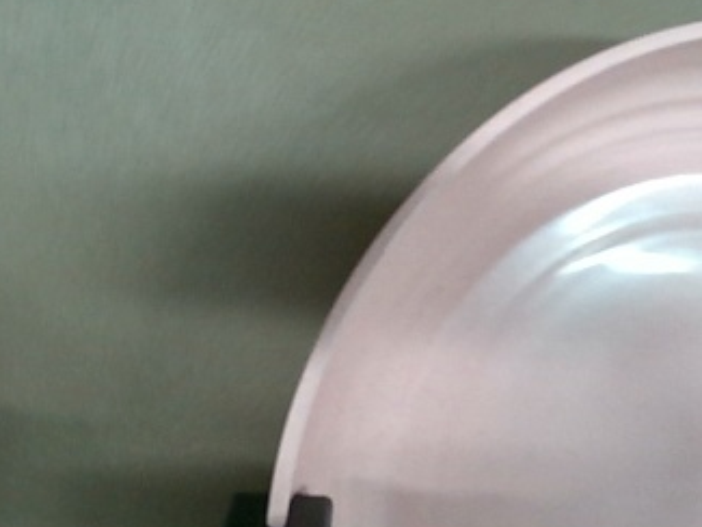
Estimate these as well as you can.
does the pink plate near [672, 424] exceed 40 centimeters in distance from the camera
No
From the camera, how far is the surface at [599, 117]? I need it in cm. No need to be exact. Just the number.
17
What distance separates the surface at [284, 104] from the camera? I need it in cm. No need to be exact. Just the number.
19
The surface at [379, 487] — depth? I need it in cm. No need to be exact. Just the number.
17
Please tell me the depth of the surface at [204, 465] as seen from the camera. I need it in cm. No need to be exact. Just the number.
20
Estimate the distance from the camera to the surface at [264, 124]. I need it in cm. No need to be exact. Just the number.
19
I want to know how far the surface at [307, 525] is from the camera. I need it in cm. No need to be exact. Just the number.
15
Are the camera and the surface at [258, 93] separated by more than 10 centimeters?
Yes
